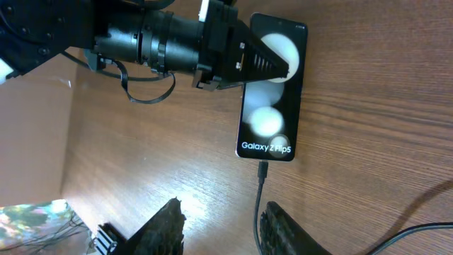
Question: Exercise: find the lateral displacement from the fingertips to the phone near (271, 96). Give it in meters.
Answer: 0.05 metres right

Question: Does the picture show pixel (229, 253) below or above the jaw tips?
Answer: below

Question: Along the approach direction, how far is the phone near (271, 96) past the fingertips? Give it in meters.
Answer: 0.19 metres

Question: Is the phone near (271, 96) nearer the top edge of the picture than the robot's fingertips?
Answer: yes

